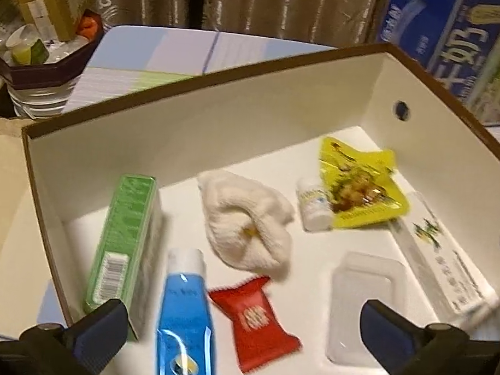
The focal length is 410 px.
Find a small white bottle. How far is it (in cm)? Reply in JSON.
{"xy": [313, 204], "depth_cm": 35.3}
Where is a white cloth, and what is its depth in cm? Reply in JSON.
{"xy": [248, 219], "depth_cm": 30.5}
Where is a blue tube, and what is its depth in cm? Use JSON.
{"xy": [184, 328], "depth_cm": 28.3}
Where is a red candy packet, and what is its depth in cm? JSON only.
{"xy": [254, 332], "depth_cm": 28.4}
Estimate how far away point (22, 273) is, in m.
0.310
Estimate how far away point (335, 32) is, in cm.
143.7
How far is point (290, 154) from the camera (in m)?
0.419
